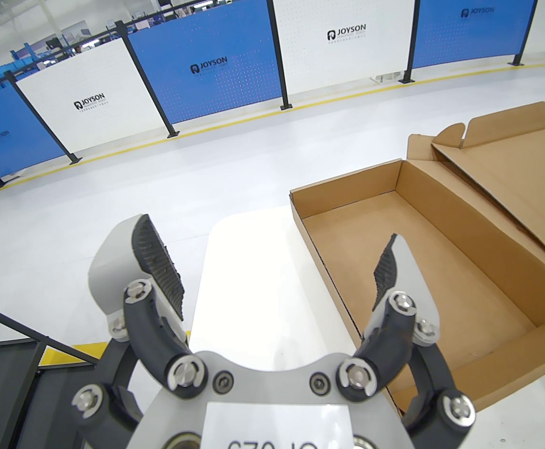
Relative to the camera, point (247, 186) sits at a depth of 5.6 ft.
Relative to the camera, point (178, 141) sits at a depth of 8.0 ft.
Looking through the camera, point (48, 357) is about 3.5 ft away.
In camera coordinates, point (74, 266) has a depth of 4.8 ft.
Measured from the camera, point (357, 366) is 0.2 ft away.
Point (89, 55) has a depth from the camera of 6.5 ft.
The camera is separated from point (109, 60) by 6.7 ft.
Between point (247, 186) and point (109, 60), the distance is 6.3 ft.
